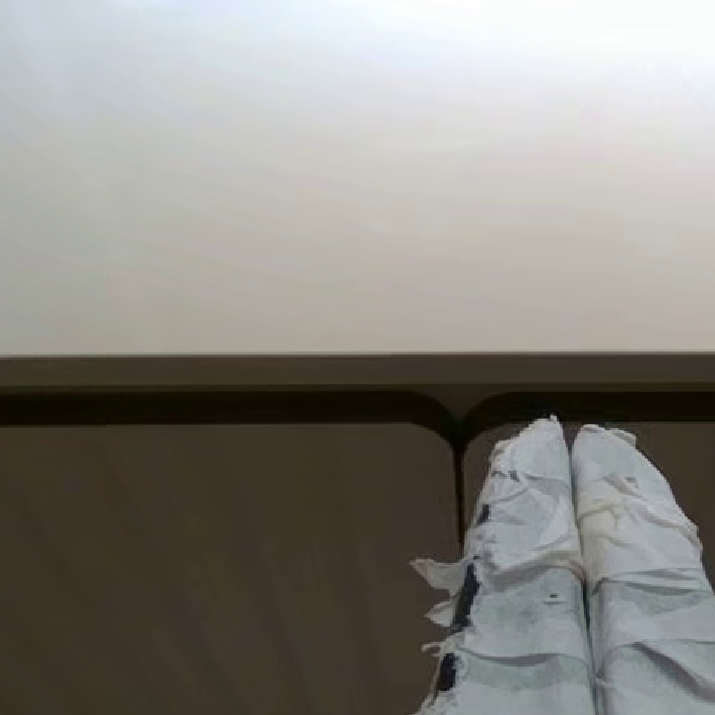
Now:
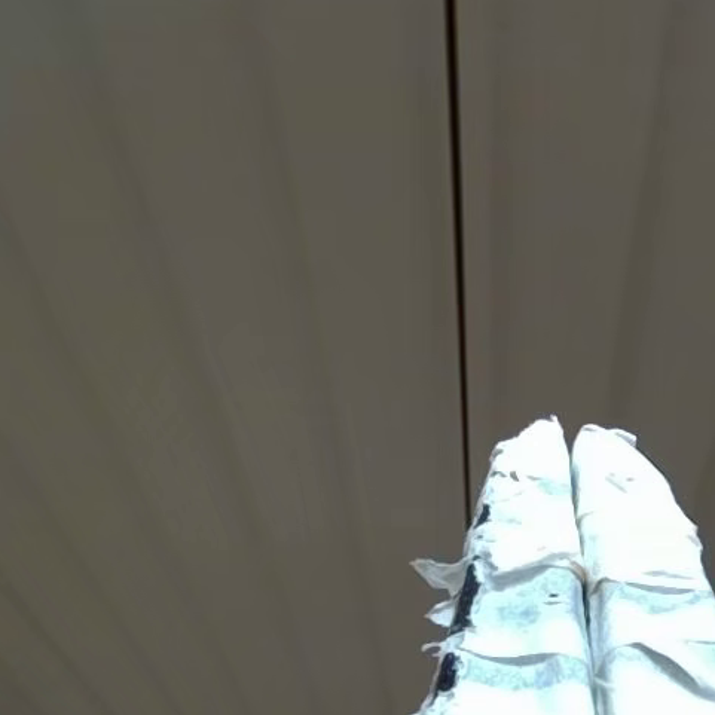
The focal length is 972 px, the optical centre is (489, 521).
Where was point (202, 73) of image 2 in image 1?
[342, 602]
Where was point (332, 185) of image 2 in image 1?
[407, 635]
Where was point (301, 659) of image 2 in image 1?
out of view
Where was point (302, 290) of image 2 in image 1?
[384, 669]
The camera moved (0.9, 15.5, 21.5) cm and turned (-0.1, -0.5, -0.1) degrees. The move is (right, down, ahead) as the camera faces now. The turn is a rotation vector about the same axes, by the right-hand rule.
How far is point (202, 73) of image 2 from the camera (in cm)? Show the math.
Same point in image 1: (342, 602)
Lens distortion: small
Corrected for the turn = (342, 602) rotated by (0.1, 0.5, 0.1) degrees = (351, 600)
Disparity in y = 600 - 73 = 527 px
Pixels from centre = 600 - 521 = 79 px
Depth = (focal length · move down - pixels from centre · move ahead) / disparity = (972 · 15.5 - 79 · 21.5) / 527 = (15066 - 1698.5) / 527 = 13367.5 / 527 = 25.4 cm
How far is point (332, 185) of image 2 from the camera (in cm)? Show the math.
Same point in image 1: (407, 635)
Lens distortion: small
Corrected for the turn = (407, 635) rotated by (0.1, 0.5, 0.1) degrees = (415, 633)
Disparity in y = 633 - 185 = 448 px
Pixels from centre = 633 - 521 = 112 px
Depth = (focal length · move down - pixels from centre · move ahead) / disparity = (972 · 15.5 - 112 · 21.5) / 448 = (15066 - 2408) / 448 = 12658 / 448 = 28.3 cm
